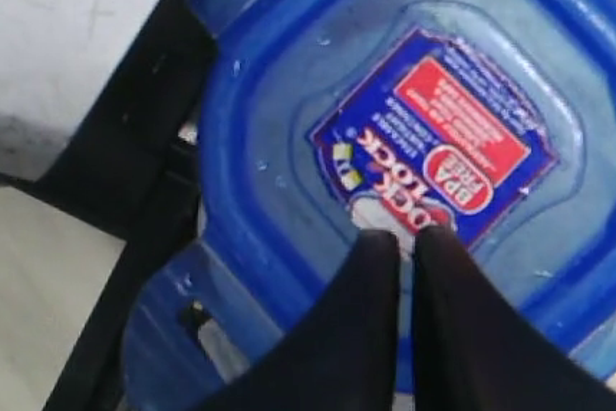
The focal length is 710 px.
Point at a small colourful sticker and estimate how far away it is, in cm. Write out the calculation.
Position in the image: (434, 142)
Endpoints: (356, 224), (506, 77)
Span in the image = √((506 - 356)² + (224 - 77)²) = 210 px
Physical span ≈ 4.0 cm
Distance from the camera = focal length × physical span / span in the image = 710 × 4.0 / 210 = 13.5 cm
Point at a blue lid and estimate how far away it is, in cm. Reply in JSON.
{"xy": [453, 68], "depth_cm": 13.8}
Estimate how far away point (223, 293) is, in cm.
13.2
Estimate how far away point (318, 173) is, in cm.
13.5
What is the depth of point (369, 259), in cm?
10.2
